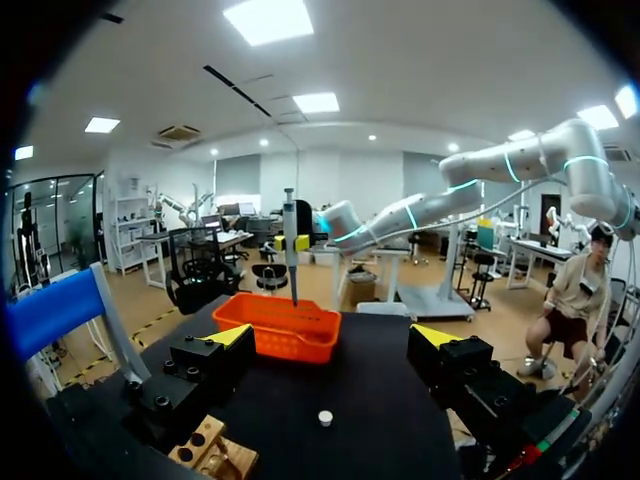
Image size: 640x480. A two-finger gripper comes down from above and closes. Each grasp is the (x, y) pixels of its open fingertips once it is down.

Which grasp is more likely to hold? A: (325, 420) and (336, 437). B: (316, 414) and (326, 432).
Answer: B

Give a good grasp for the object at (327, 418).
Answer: [[313, 421], [338, 422]]

